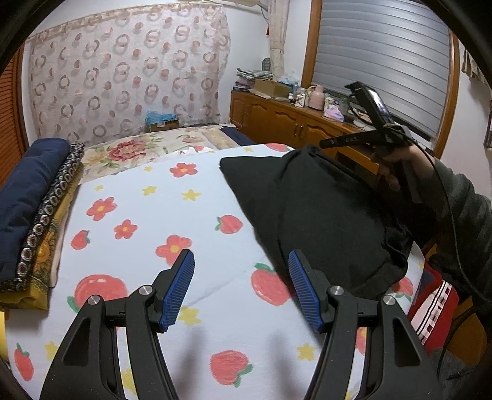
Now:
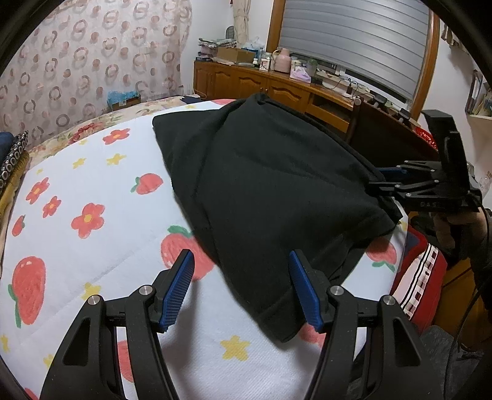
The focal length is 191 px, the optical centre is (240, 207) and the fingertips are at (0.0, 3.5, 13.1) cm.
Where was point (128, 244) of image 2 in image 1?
[221, 276]
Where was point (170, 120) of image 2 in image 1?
[237, 164]
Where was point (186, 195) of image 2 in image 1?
[267, 239]
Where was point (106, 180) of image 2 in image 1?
[186, 215]
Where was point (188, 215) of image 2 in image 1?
[270, 255]
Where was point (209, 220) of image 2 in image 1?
[285, 260]
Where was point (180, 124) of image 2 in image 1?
[247, 169]
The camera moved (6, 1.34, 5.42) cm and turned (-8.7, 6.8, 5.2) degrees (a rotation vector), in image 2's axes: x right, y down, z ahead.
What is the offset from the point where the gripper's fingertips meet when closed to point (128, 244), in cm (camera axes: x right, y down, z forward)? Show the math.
Match in image 1: (221, 276)
Lens distortion: too large to triangulate
Estimated depth ≈ 14.3 cm
Right of the camera ≈ -9.7 cm
Down from the camera ≈ 3.3 cm
From the fingertips = (right, down, depth) − fingertips = (-9.7, 3.3, 14.3) − (0.0, 3.5, 13.1) = (-9.7, -0.2, 1.2) cm
Between the fingers? no
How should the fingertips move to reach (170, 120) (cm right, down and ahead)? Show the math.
Match in image 1: (237, 164)
Lens distortion: too large to triangulate
Estimated depth ≈ 26.5 cm
Right of the camera ≈ -11.0 cm
Down from the camera ≈ -13.7 cm
From the fingertips = (right, down, depth) − fingertips = (-11.0, -13.7, 26.5) − (0.0, 3.5, 13.1) = (-11.0, -17.2, 13.4) cm
Between the fingers? no
